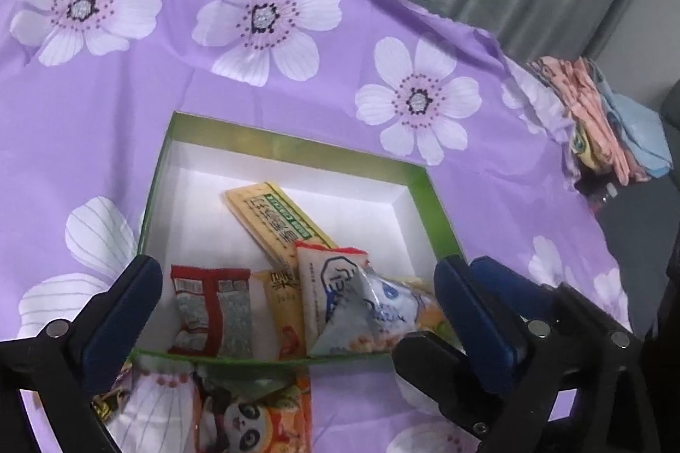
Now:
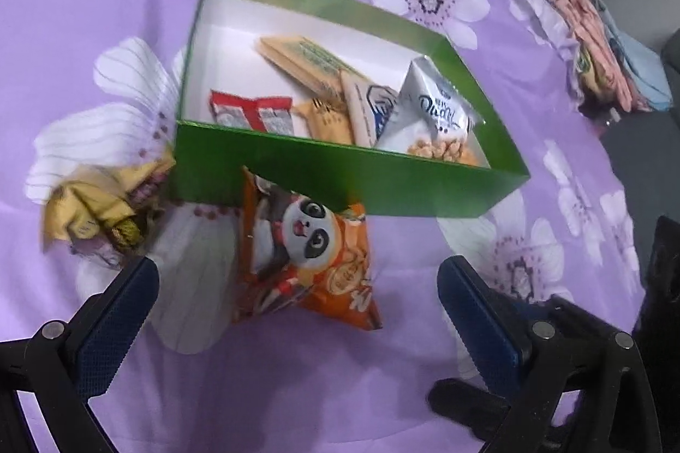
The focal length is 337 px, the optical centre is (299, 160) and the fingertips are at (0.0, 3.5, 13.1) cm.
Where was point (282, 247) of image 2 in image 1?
[224, 434]
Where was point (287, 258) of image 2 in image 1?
[227, 444]
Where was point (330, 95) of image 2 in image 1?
[286, 269]
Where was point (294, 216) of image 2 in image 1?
[233, 414]
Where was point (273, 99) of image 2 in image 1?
[231, 270]
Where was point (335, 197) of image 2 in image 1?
[284, 372]
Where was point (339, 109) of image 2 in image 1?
[294, 286]
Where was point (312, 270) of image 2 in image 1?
out of view
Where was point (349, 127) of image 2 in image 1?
[300, 308]
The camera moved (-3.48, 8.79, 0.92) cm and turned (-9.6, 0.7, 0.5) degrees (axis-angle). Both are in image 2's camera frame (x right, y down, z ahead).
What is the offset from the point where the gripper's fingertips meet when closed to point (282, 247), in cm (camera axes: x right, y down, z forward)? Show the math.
Same point in image 1: (224, 434)
Lens distortion: too large to triangulate
Depth: about 14.8 cm
Right of the camera = (x - centre x) * depth / focal length = (282 - 299) * 14.8 / 337 = -0.7 cm
Down from the camera = (y - centre y) * depth / focal length = (247 - 160) * 14.8 / 337 = 3.8 cm
From the fingertips = (right, down, depth) - fingertips = (-0.7, 3.8, 14.8) - (0.0, 3.5, 13.1) = (-0.7, 0.3, 1.7) cm
Between the fingers? no
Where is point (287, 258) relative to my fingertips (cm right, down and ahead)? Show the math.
Same point in image 1: (227, 444)
Lens distortion: too large to triangulate
Depth: about 14.4 cm
Right of the camera = (x - centre x) * depth / focal length = (287 - 299) * 14.4 / 337 = -0.5 cm
Down from the camera = (y - centre y) * depth / focal length = (258 - 160) * 14.4 / 337 = 4.2 cm
From the fingertips = (right, down, depth) - fingertips = (-0.5, 4.2, 14.4) - (0.0, 3.5, 13.1) = (-0.5, 0.7, 1.3) cm
Between the fingers? maybe
